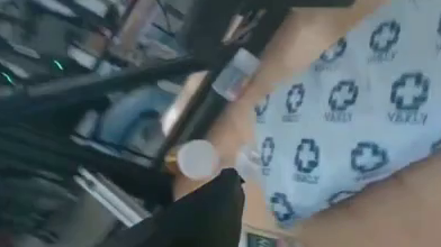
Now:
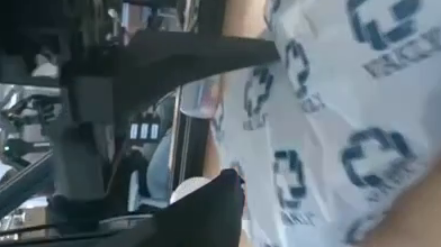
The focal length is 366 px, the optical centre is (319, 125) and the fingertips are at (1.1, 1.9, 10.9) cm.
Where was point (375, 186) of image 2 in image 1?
[361, 173]
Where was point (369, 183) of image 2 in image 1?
[359, 170]
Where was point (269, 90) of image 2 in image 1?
[302, 100]
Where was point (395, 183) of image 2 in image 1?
[371, 175]
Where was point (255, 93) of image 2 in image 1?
[295, 99]
